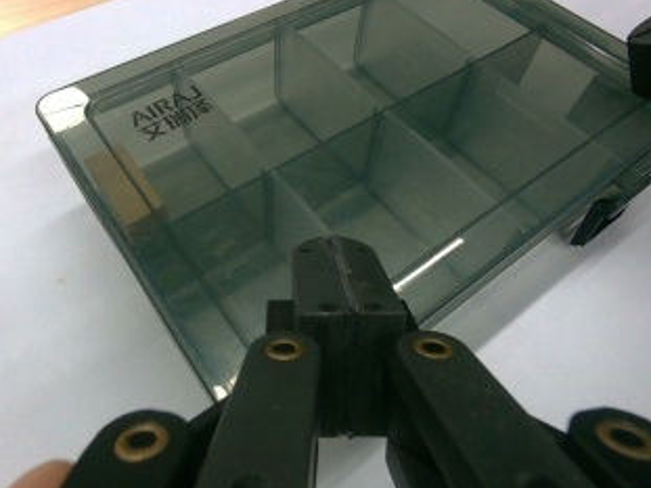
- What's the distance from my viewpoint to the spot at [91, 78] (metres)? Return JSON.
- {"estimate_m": 0.16}
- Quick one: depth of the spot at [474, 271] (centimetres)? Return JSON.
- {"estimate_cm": 12}
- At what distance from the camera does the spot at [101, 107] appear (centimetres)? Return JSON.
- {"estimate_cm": 15}
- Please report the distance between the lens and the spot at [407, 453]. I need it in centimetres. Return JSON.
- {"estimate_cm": 7}
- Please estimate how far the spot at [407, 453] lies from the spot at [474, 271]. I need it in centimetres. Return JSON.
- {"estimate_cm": 7}
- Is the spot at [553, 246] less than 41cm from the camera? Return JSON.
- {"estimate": true}
